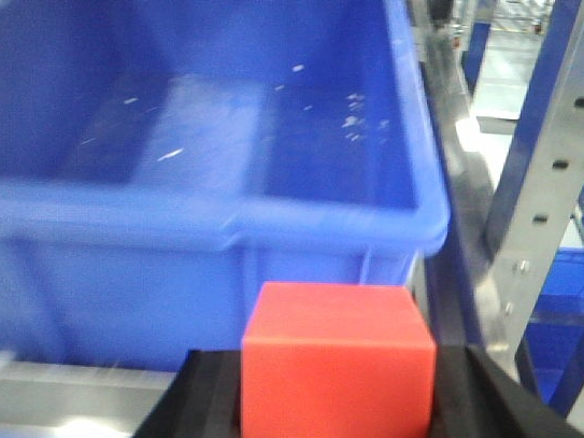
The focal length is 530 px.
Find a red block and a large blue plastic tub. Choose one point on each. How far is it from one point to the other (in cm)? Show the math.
Red block: at (339, 355), depth ~ 9.3 cm
Large blue plastic tub: at (188, 153), depth ~ 57.5 cm
Gap across the image ~ 19.2 cm
Depth gap = 57.5 - 9.3 = 48.2 cm
Total distance = sqrt(gap across the image**2 + depth gap**2) = sqrt(19.2**2 + 48.2**2) = 51.9 cm
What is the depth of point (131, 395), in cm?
35.9
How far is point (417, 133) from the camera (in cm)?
34.2
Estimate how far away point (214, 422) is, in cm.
8.9
